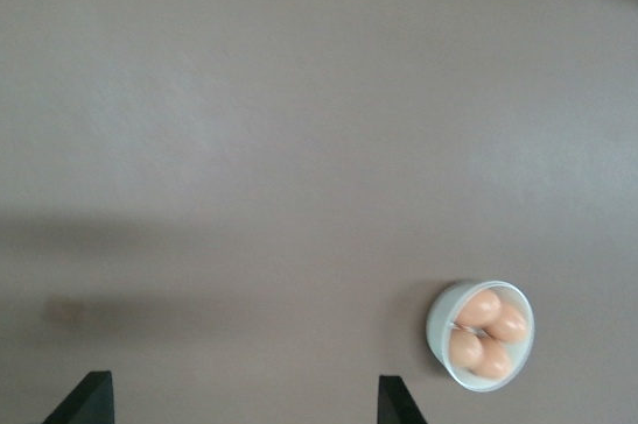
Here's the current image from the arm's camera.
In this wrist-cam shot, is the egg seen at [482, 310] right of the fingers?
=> Yes
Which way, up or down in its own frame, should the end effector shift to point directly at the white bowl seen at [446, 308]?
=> Down
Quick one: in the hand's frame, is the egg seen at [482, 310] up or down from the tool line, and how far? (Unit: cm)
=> Down 7.0 centimeters
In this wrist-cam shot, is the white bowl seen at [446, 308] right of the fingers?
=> Yes
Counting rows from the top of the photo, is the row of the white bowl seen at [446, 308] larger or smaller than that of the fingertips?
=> Smaller
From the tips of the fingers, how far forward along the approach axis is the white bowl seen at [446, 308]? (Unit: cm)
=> Around 30.4 centimeters
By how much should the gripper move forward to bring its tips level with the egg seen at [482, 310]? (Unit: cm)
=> Around 29.7 centimeters
